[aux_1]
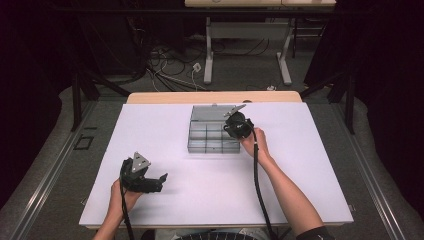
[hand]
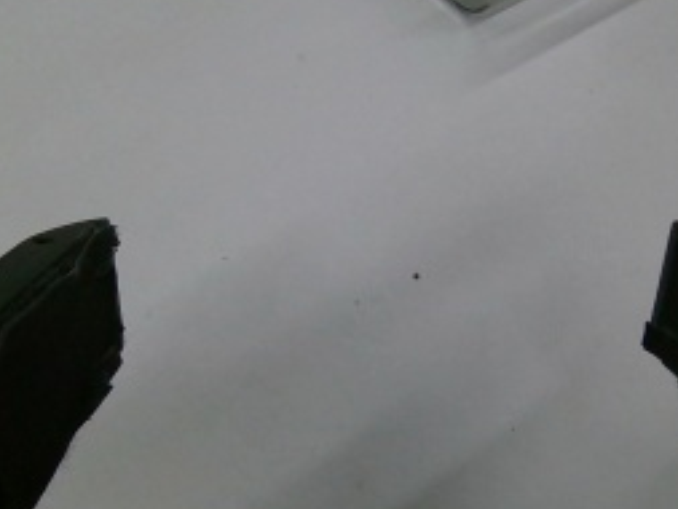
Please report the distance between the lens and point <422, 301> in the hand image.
0.154 m
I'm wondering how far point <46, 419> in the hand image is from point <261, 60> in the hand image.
0.161 m
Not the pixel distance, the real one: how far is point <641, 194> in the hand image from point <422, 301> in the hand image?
0.070 m
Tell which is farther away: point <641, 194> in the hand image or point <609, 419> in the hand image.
point <641, 194> in the hand image
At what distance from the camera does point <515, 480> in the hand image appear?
0.131 m
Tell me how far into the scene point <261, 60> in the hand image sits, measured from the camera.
0.206 m
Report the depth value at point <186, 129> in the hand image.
0.194 m
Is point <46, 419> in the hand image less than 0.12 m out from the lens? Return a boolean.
true
